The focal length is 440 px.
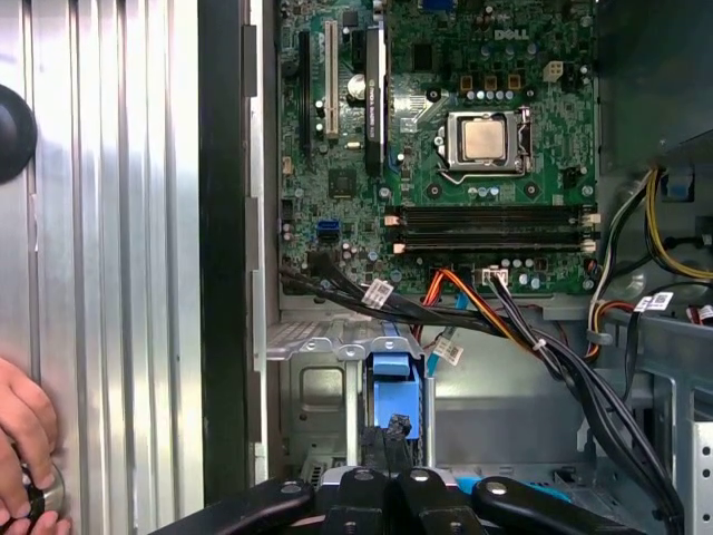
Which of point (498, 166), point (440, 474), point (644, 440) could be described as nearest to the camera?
point (440, 474)

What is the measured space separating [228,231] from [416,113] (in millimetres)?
212

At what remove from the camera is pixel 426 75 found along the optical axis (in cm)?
34.0

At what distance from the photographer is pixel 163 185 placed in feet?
1.188

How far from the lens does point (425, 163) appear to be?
1.117 feet

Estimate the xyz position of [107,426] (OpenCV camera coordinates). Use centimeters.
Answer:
(-20.9, 12.9, 36.5)

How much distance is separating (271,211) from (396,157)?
10.5cm

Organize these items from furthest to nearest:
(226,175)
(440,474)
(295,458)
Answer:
(295,458) > (226,175) > (440,474)

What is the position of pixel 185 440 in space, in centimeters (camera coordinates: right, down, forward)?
(-14.2, 13.9, 36.3)

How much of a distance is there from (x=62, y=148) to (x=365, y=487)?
389mm

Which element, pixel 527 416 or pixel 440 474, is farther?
pixel 527 416

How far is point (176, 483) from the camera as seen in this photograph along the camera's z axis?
36.4 centimetres

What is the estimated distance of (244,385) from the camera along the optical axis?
7.40 inches

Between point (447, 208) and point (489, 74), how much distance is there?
111mm

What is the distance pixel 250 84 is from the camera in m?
0.191

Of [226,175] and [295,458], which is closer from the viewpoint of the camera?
[226,175]

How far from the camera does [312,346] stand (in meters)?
0.204

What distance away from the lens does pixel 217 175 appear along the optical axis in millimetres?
186

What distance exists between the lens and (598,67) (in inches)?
13.40

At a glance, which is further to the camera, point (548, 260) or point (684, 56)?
point (548, 260)

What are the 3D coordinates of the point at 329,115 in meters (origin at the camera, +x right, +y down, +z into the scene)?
(-0.021, -0.117, 0.328)

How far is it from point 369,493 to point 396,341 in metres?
0.102

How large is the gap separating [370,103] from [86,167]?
0.826 ft
